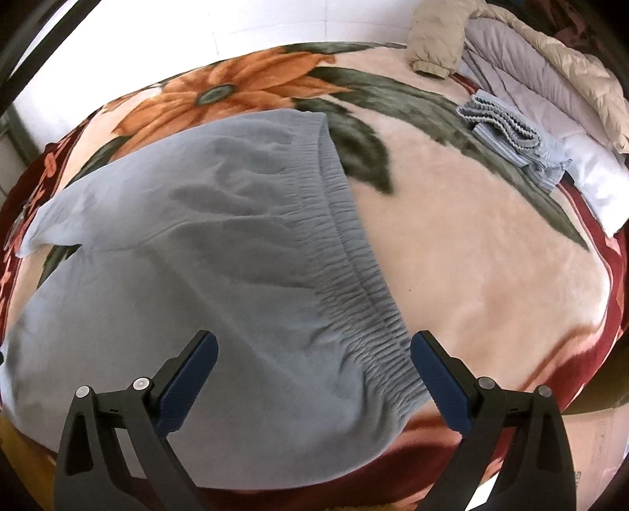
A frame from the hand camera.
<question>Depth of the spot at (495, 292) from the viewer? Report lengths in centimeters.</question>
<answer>14.3 centimeters</answer>
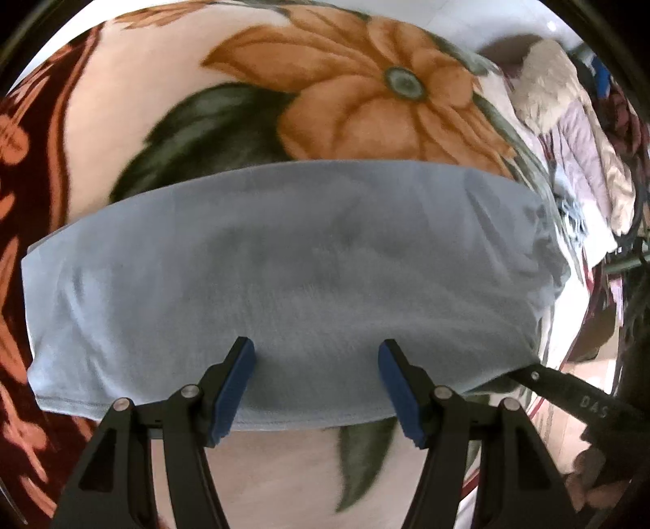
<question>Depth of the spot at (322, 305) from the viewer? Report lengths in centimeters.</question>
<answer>15.2 centimeters</answer>
